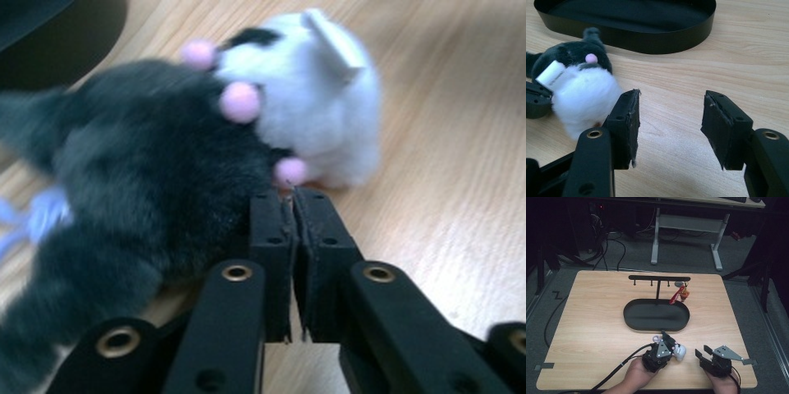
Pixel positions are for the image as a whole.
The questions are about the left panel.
From where this photo was taken, how far away is the plush located at (175, 164) in mm? Format: JSON
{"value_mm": 80}
how far the plush located at (175, 164) from the point at (252, 74)
In mm, please. Format: JSON
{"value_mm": 29}
camera to the point at (87, 143) distance pls
In mm, please. Format: JSON
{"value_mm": 84}
From this vantage point, how far off is the point at (2, 237) in mm? Format: JSON
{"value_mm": 120}
Do you think the point at (408, 94) or the point at (26, 134) is closer to the camera? Format: JSON
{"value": "point at (26, 134)"}
